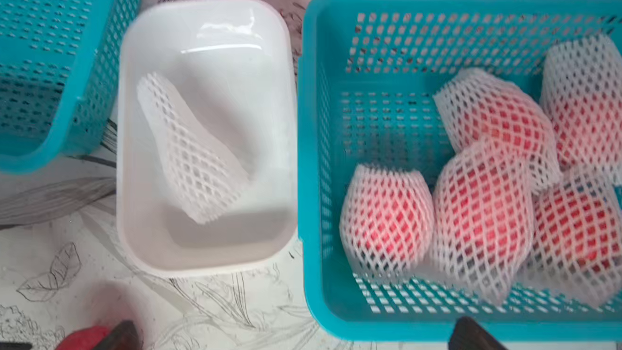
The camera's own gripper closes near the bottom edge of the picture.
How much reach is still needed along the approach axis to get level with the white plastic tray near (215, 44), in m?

Counting only the direction the gripper points, the white plastic tray near (215, 44) is ahead of the jaw tips by 0.315 m.

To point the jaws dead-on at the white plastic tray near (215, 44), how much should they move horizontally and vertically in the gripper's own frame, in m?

The sideways and vertical offset from the gripper's axis to the white plastic tray near (215, 44) is 0.093 m left and 0.034 m up.

